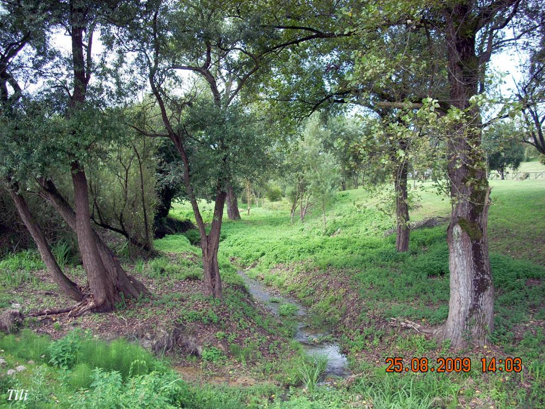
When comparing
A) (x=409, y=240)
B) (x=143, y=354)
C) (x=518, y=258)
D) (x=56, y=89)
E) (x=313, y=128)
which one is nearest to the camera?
(x=143, y=354)

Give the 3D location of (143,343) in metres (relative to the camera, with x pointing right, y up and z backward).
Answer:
(-2.81, -3.02, -8.09)

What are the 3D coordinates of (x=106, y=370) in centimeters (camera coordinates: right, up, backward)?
(-273, -273, -610)

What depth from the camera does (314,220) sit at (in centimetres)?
2445

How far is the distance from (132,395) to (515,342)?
23.1ft

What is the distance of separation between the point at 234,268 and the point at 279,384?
9320 mm

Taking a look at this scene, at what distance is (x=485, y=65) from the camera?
7.68 m

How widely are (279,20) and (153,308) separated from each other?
8.76 metres

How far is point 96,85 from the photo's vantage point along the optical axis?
8555 mm

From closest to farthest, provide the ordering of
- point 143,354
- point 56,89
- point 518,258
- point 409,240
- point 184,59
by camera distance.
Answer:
1. point 143,354
2. point 56,89
3. point 184,59
4. point 518,258
5. point 409,240

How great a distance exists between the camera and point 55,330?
7824mm

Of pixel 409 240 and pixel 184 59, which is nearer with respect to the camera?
pixel 184 59

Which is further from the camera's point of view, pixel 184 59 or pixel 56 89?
pixel 184 59

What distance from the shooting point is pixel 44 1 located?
292 inches

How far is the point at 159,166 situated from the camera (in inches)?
607

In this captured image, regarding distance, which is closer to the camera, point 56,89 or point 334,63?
point 56,89

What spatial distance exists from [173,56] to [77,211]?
4449 millimetres

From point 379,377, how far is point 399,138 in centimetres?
470

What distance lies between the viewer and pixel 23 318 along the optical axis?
7863 mm

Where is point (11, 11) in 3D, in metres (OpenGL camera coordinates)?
(-5.25, 3.88, -7.47)

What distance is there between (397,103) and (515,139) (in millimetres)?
2250

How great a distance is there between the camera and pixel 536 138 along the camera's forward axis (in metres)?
9.22

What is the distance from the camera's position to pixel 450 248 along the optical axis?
7.86 metres
